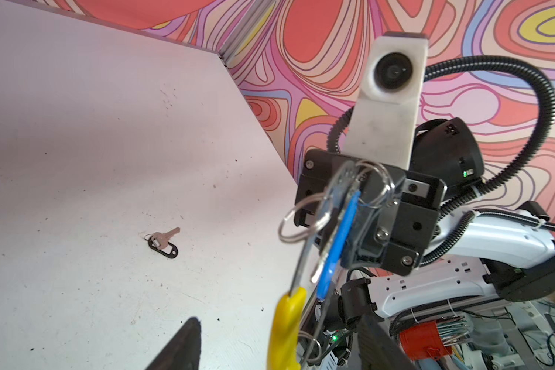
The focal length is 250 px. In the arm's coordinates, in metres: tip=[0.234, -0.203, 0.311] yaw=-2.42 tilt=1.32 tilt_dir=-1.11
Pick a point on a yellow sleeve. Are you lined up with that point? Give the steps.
Yellow sleeve: at (284, 341)
Spot straight below the gripper: (278, 334)
Error right in the picture ~ -0.003 m
Error up in the picture ~ -0.003 m
Picture right, in the arm's axes = (cos(yaw), sin(yaw)) = (cos(-2.42), sin(-2.42)) = (-0.751, -0.661)
Picture up, in the arm's axes = (-sin(yaw), cos(yaw)) = (0.661, -0.751)
Move = error right * picture right + error up * picture up = -0.003 * (-0.751, -0.661) + (-0.003) * (0.661, -0.751) = (0.000, 0.004) m
Target = tip + move = (0.234, -0.203) + (0.000, 0.004) = (0.234, -0.199) m
Distance to move = sqrt(0.000**2 + 0.004**2) = 0.004 m
Lined up (within 0.02 m)? 0.004 < 0.02, so yes
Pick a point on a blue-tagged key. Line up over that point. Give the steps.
Blue-tagged key: at (336, 242)
Spot straight below the gripper: (278, 334)
Error right in the picture ~ 0.008 m
Error up in the picture ~ 0.030 m
Picture right, in the arm's axes = (cos(yaw), sin(yaw)) = (cos(-2.42), sin(-2.42)) = (-0.751, -0.661)
Picture up, in the arm's axes = (-sin(yaw), cos(yaw)) = (0.661, -0.751)
Move = error right * picture right + error up * picture up = 0.008 * (-0.751, -0.661) + 0.030 * (0.661, -0.751) = (0.014, -0.028) m
Target = tip + move = (0.234, -0.203) + (0.014, -0.028) = (0.248, -0.231) m
Distance to move = sqrt(0.014**2 + (-0.028)**2) = 0.031 m
Lined up before moving (within 0.02 m)? 0.031 >= 0.02, so no
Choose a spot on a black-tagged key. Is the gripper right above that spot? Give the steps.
Black-tagged key: at (163, 243)
Spot straight below the gripper: (278, 334)
Error right in the picture ~ 0.039 m, ignoring height (the point only appears left of the landing spot because of the viewpoint)
Error up in the picture ~ 0.185 m
Picture right, in the arm's axes = (cos(yaw), sin(yaw)) = (cos(-2.42), sin(-2.42)) = (-0.751, -0.661)
Picture up, in the arm's axes = (-sin(yaw), cos(yaw)) = (0.661, -0.751)
Move = error right * picture right + error up * picture up = 0.039 * (-0.751, -0.661) + 0.185 * (0.661, -0.751) = (0.093, -0.165) m
Target = tip + move = (0.234, -0.203) + (0.093, -0.165) = (0.327, -0.368) m
Distance to move = sqrt(0.093**2 + (-0.165)**2) = 0.189 m
Lined up (within 0.02 m)? 0.189 >= 0.02, so no
